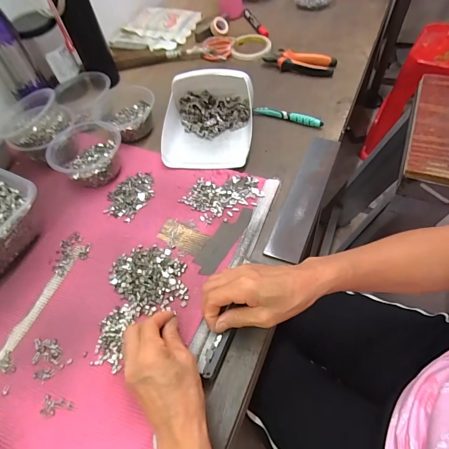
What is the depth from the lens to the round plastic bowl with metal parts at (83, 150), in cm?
54.8
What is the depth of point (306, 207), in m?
0.499
